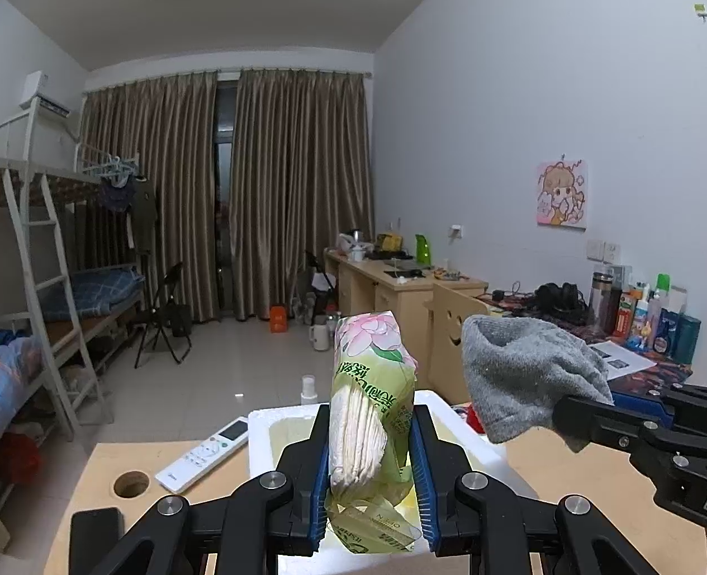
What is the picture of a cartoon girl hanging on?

The wall on the right

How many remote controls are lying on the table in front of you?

One

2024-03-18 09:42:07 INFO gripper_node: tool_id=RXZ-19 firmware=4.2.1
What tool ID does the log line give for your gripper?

RXZ-19

Tell which is farther away: the point at (526,373) or the white remote at (208,454).

white remote

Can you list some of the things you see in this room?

I see a bunk bed, brown curtains, desks, a folding chair, a remote control, a white container, a grey cloth and a green-and-white packet.

